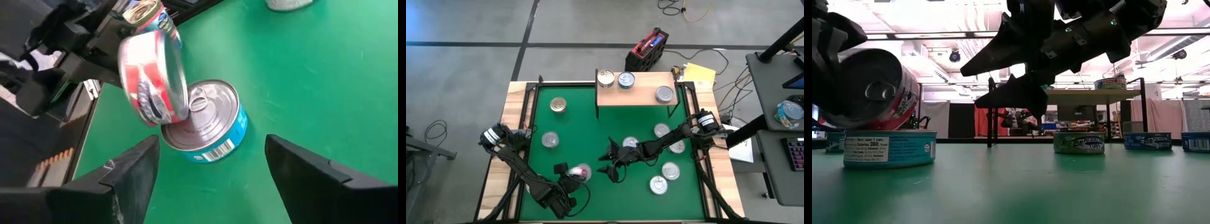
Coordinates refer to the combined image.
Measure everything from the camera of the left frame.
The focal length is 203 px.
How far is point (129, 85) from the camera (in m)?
0.152
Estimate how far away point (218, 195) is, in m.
0.175
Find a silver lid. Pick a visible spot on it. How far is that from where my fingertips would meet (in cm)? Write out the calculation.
Where the fingertips would meet: at (217, 145), depth ≈ 10.9 cm
Silver lid: at (211, 127), depth ≈ 18.1 cm
Forward = object depth - fingertip depth = 18.1 - 10.9 = 7.2 cm
Right of the fingertips ≈ 0.2 cm
Down from the fingertips ≈ -0.4 cm
Straight-line distance = sqrt(forward^2 + right^2 + down^2) = sqrt(7.2^2 + 0.2^2 + (-0.4)^2) = 7.2 cm
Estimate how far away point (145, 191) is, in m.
0.084
